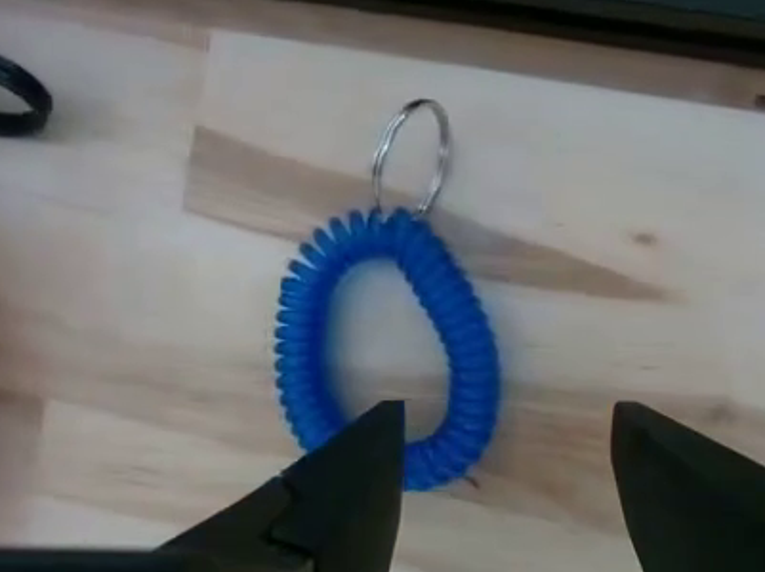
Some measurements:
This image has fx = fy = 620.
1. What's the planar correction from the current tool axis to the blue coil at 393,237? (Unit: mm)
left: 22 / up: 28
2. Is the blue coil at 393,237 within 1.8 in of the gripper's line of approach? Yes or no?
Yes.
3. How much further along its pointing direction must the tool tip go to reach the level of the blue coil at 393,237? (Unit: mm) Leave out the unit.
25
